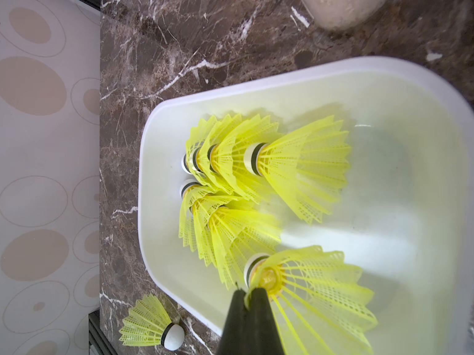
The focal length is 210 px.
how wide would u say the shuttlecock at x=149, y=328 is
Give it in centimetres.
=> 7.1
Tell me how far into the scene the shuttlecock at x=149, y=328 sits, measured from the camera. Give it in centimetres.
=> 27.7
